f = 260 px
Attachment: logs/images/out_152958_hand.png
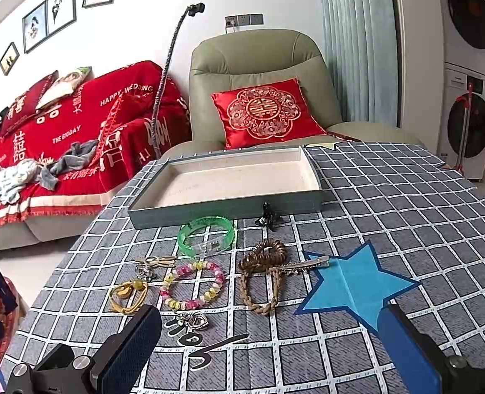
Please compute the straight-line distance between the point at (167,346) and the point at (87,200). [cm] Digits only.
110.9
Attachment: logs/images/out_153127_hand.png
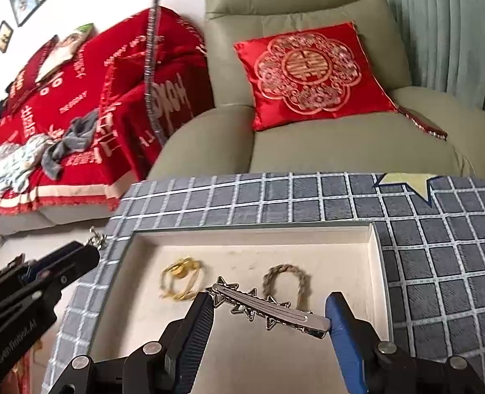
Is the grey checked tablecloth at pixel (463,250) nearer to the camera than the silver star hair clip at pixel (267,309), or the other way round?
silver star hair clip
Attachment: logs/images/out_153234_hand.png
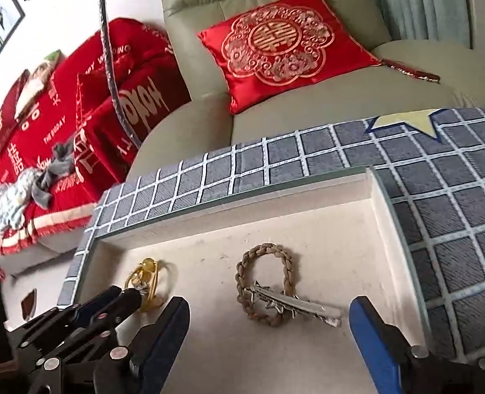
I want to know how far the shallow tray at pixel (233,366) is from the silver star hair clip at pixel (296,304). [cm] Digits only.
5.9
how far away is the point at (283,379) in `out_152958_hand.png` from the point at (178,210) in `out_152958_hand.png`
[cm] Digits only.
26.2
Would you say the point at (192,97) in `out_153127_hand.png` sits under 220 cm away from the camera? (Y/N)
Y
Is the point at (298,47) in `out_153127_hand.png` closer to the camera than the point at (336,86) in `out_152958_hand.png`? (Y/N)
Y
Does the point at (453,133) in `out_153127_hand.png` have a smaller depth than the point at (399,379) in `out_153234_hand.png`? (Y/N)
N
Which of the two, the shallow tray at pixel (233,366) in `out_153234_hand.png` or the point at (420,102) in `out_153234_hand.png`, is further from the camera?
point at (420,102) in `out_153234_hand.png`
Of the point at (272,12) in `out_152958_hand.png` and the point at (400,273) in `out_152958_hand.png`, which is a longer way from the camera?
point at (272,12) in `out_152958_hand.png`
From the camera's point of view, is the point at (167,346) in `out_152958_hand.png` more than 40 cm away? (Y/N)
N
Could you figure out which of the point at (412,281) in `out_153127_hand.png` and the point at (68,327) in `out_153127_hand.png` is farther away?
point at (68,327) in `out_153127_hand.png`
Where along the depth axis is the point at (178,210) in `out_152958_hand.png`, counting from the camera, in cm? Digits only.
35.6
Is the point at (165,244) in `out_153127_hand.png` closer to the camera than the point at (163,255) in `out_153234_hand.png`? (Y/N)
N
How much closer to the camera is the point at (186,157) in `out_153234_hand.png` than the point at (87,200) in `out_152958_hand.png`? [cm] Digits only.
58.6
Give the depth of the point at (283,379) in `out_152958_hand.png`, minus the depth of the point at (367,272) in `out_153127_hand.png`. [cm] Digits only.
-7.0
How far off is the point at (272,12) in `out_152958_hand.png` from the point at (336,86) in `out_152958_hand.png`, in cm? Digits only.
72.9
